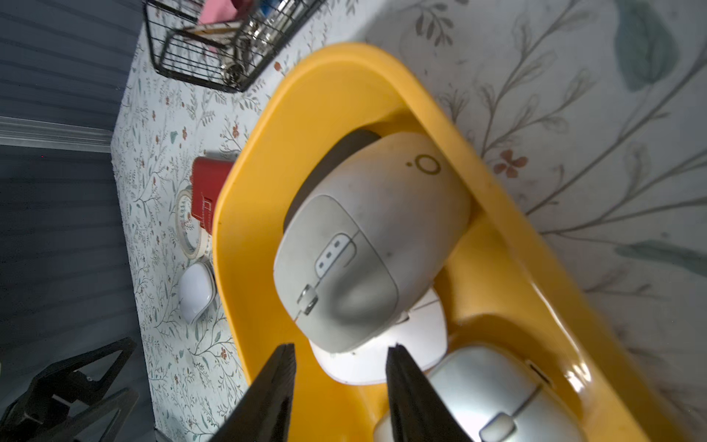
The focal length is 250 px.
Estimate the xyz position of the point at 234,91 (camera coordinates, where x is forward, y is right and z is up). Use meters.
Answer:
(0.237, -0.103, 0.112)

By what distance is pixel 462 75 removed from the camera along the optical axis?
122mm

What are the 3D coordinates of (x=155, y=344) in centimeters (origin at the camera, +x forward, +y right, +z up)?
(54.5, -41.1, -26.3)

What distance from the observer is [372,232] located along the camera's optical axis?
3.70 inches

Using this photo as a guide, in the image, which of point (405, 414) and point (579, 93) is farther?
point (579, 93)

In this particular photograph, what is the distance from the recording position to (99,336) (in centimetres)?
59.4

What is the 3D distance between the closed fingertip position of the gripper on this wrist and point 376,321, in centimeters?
1.8

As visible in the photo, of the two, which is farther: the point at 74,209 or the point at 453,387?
the point at 74,209

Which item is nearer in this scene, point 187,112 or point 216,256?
point 216,256

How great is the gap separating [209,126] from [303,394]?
11.15 inches

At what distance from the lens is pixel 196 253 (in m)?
0.330

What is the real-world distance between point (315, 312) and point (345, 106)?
0.094 metres

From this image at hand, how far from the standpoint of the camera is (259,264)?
182mm

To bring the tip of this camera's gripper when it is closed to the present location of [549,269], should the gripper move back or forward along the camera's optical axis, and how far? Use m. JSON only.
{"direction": "back", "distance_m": 0.040}

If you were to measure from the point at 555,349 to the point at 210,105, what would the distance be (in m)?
0.353

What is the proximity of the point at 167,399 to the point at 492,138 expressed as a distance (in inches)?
27.78

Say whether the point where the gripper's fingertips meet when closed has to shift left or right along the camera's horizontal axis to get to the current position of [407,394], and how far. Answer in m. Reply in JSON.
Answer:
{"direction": "right", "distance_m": 0.019}

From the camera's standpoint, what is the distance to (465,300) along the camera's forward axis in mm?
126

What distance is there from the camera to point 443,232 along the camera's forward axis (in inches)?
3.87

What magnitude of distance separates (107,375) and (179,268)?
0.150m

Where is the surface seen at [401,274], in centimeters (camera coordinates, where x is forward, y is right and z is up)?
(9.3, 2.2, -2.0)

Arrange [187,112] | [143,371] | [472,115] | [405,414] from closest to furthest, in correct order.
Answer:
[405,414] → [472,115] → [187,112] → [143,371]

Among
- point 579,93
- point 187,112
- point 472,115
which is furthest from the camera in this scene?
point 187,112

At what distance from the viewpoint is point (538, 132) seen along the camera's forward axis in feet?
0.346

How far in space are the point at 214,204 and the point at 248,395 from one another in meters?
0.228

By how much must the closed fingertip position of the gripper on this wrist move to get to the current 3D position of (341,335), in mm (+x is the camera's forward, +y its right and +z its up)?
(11, -1, 3)

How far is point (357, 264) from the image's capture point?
0.312 feet
